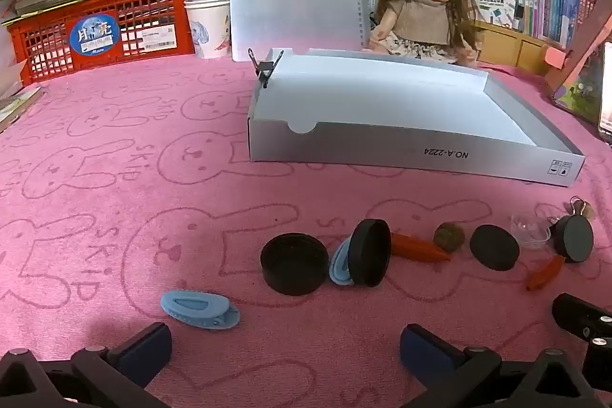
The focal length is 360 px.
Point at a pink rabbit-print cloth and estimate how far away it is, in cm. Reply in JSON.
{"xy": [125, 190], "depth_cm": 24.0}
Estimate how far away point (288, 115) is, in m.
0.313
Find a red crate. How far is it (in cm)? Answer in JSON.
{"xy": [153, 4], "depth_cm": 47.3}
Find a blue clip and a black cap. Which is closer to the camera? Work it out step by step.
Blue clip: pixel (201, 310), depth ≈ 16.0 cm
Black cap: pixel (293, 261), depth ≈ 18.0 cm
Compare the depths: 16.0 < 18.0
Answer: blue clip
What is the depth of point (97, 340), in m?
0.154
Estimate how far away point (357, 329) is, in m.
0.164
